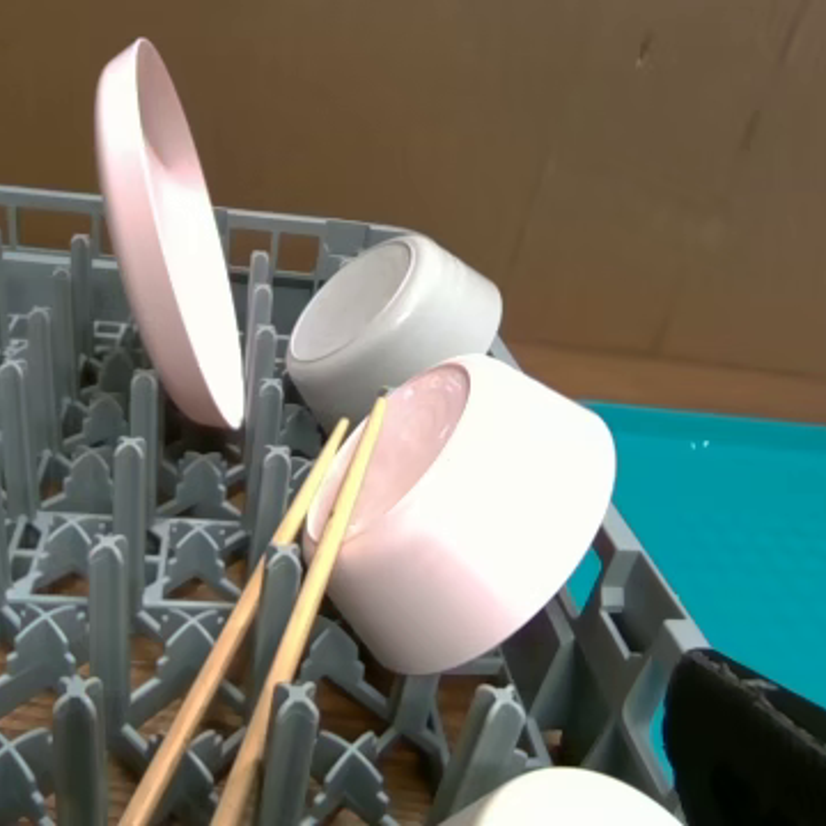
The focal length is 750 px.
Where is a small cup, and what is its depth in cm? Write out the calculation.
Pixel: (404, 313)
Edge pixels: (289, 374), (477, 273)
Size in pixels = √((477 - 289)² + (374 - 273)²) = 213 px
Actual size ≈ 10.4 cm
Distance from the camera = focal length × actual size / size in pixels = 750 × 10.4 / 213 = 36.6 cm
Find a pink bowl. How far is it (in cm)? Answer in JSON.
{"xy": [129, 147], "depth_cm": 27.8}
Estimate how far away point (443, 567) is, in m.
0.219
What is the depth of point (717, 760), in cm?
8.5
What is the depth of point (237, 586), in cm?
31.6
